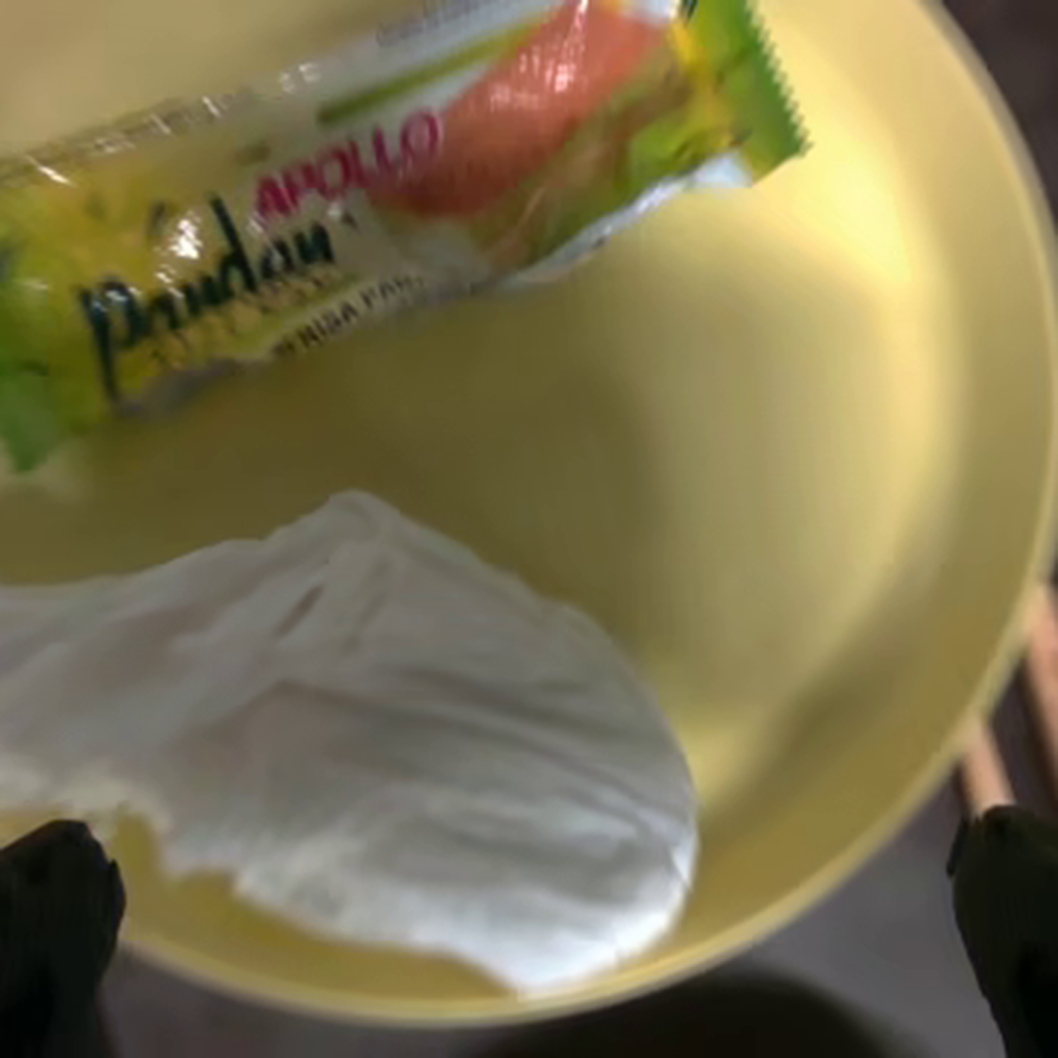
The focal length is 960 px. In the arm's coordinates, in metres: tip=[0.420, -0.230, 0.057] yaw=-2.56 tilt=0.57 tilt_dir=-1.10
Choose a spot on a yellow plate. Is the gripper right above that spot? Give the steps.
Yellow plate: at (736, 430)
Spot straight below the gripper: (498, 806)
Gap right in the picture ≈ 0.039 m
Gap up in the picture ≈ 0.057 m
Picture right, in the arm's axes = (cos(yaw), sin(yaw)) = (cos(-2.56), sin(-2.56)) = (-0.836, -0.549)
Picture up, in the arm's axes = (-sin(yaw), cos(yaw)) = (0.549, -0.836)
Move = gap right · picture right + gap up · picture up = 0.039 · (-0.836, -0.549) + 0.057 · (0.549, -0.836) = (-0.001, -0.069) m
Goal = tip + move = (0.420, -0.230) + (-0.001, -0.069) = (0.419, -0.299) m
Distance to move = √((-0.001)² + (-0.069)²) = 0.069 m
Lined up (within 0.02 m)? 0.069 ≥ 0.02, so no
